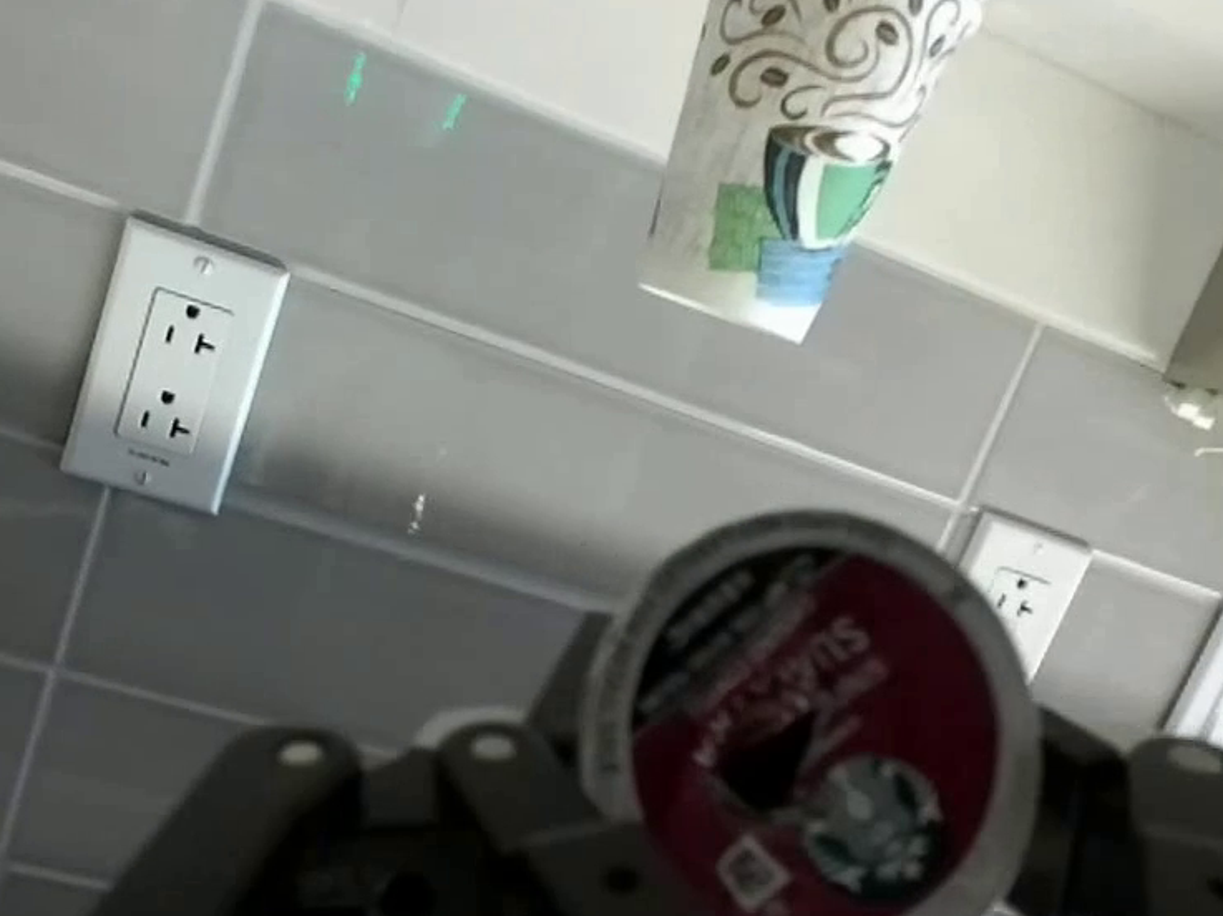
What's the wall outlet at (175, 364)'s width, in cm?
6.9cm or so.
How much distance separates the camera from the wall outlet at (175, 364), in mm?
Roughly 526mm from the viewpoint.
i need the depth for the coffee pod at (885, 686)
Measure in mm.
Approximately 136mm.
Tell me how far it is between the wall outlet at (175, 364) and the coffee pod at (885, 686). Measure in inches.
approx 17.5in
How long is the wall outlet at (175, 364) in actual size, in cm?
Roughly 11.6cm.
